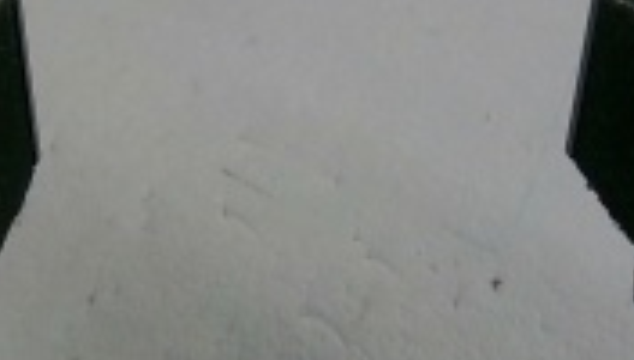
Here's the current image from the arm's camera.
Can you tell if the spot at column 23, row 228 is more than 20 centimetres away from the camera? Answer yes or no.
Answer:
no
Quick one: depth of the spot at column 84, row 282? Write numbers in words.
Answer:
seventeen centimetres
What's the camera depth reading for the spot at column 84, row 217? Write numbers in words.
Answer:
seventeen centimetres
